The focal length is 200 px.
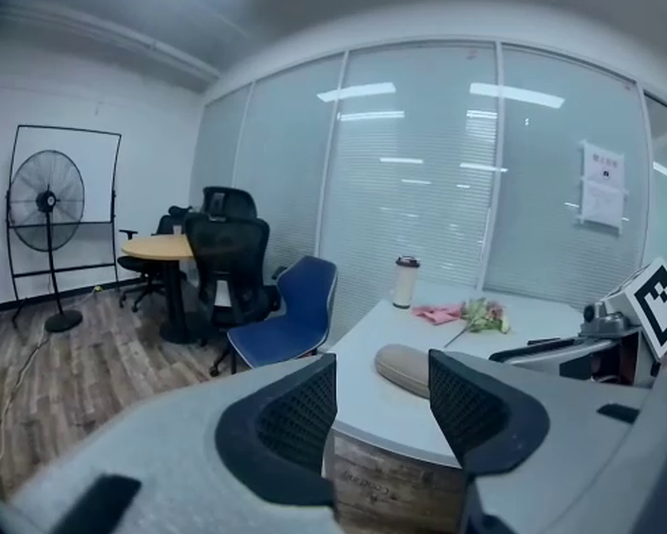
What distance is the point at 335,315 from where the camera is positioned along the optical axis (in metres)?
1.495

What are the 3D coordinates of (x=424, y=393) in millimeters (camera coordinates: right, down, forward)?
(149, 227, 310)

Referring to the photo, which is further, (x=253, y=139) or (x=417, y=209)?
(x=253, y=139)

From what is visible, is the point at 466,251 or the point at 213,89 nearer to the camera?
the point at 466,251

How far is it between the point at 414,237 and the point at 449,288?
35.5 cm

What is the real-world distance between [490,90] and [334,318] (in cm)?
183.5

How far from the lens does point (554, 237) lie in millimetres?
704

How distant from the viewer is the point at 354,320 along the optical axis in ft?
4.653

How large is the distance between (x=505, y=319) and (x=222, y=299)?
1.381 metres

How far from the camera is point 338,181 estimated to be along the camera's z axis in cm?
132.4

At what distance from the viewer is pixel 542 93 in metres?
0.555

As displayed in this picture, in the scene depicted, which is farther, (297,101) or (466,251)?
(297,101)

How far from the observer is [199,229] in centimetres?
106.5

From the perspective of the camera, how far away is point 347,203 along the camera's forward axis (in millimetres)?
1311

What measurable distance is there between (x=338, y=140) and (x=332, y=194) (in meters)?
0.379

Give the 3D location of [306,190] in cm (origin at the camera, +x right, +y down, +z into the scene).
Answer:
(-20.7, -55.9, 146.4)

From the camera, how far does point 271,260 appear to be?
175.8 cm

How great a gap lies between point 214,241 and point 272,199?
72.3 centimetres

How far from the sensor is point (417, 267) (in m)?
0.676

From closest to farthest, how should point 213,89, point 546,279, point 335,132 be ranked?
1. point 546,279
2. point 335,132
3. point 213,89

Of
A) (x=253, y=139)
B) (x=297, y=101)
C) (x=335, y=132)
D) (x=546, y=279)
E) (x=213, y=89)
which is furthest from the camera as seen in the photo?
(x=213, y=89)

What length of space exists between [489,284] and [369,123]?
49.37 inches

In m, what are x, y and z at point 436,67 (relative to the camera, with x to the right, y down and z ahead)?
(0.585, -1.277, 0.855)
